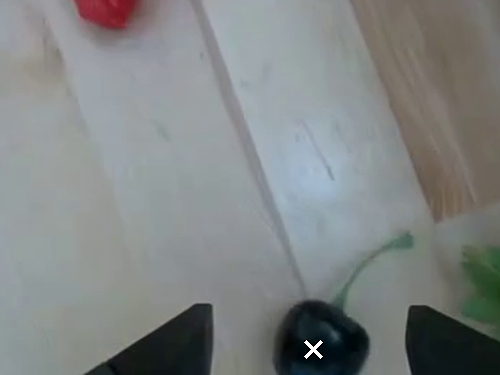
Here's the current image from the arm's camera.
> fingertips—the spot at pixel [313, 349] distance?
0.017 m
